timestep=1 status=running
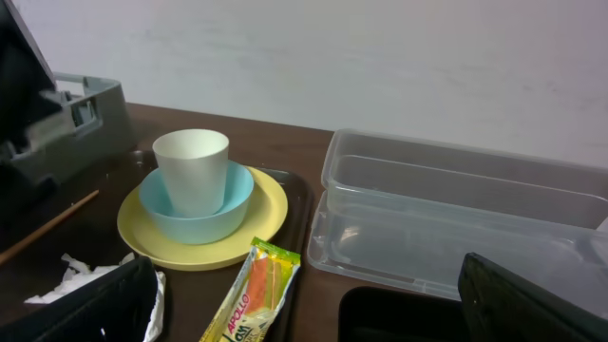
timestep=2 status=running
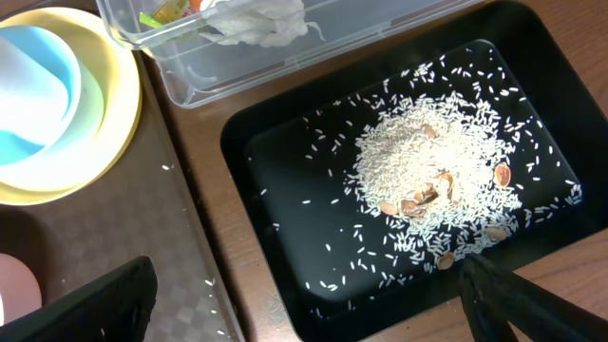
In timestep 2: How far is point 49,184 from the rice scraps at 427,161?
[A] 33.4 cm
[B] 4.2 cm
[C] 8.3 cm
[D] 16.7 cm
[A] 33.4 cm
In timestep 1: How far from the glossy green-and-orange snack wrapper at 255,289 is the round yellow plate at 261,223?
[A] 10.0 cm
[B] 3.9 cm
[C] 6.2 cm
[A] 10.0 cm
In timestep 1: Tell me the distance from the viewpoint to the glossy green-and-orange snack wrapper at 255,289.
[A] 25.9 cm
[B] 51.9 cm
[A] 25.9 cm
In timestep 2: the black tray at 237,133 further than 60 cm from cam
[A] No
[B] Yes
[A] No
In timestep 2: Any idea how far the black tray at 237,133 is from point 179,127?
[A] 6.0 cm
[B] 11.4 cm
[A] 6.0 cm
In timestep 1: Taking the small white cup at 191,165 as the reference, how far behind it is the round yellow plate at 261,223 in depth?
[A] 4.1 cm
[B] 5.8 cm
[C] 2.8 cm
[B] 5.8 cm
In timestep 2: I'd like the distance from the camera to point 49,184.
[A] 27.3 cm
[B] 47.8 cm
[A] 27.3 cm
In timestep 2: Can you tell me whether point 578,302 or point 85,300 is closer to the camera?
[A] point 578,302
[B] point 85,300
[B] point 85,300
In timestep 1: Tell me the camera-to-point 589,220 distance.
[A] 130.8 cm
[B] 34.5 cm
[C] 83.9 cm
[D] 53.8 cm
[B] 34.5 cm
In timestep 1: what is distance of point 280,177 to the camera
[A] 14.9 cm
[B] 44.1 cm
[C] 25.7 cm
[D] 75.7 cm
[B] 44.1 cm
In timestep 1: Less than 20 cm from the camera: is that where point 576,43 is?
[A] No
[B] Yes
[A] No
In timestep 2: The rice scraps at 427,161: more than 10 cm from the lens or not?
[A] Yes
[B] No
[A] Yes
